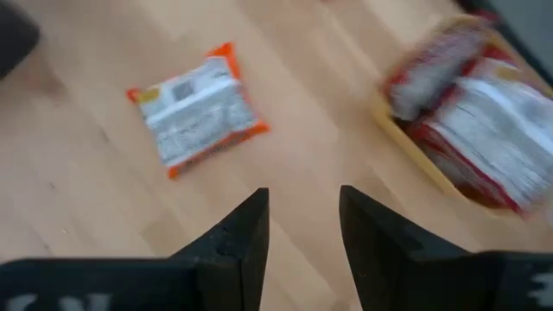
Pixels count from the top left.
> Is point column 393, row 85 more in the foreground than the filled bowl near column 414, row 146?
yes
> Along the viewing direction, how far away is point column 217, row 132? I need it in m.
About 0.327 m.
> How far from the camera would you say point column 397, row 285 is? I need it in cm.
Approximately 6.6 cm.
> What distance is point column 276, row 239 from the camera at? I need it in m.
Roughly 0.358 m.
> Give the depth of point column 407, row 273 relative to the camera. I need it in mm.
It's roughly 61 mm from the lens.
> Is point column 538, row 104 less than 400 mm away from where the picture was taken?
yes
